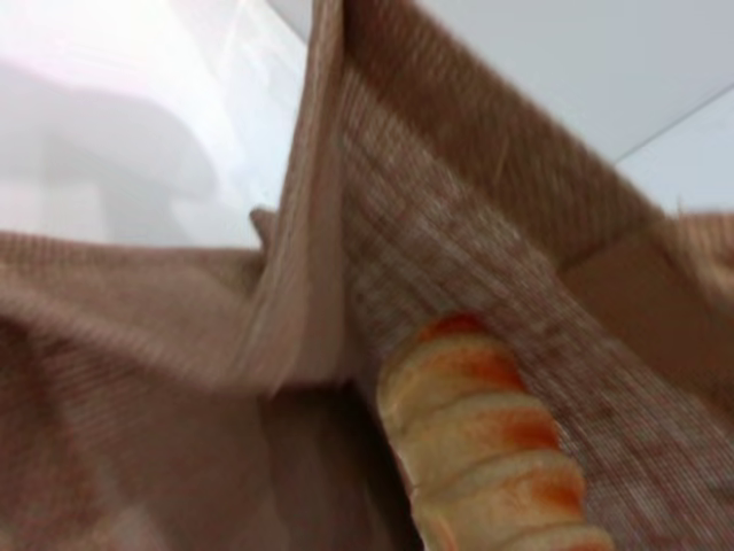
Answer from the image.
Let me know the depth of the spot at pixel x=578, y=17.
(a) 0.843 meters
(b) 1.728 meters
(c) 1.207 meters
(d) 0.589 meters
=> d
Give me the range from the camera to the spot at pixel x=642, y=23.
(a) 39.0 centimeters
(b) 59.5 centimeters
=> b
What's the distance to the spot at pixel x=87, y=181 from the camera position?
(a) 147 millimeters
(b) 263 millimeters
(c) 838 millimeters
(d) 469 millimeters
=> b
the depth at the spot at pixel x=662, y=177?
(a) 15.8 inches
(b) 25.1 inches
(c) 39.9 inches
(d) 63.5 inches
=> b
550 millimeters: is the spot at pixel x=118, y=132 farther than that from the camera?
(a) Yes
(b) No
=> b
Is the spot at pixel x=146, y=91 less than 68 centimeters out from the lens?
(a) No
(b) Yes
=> b
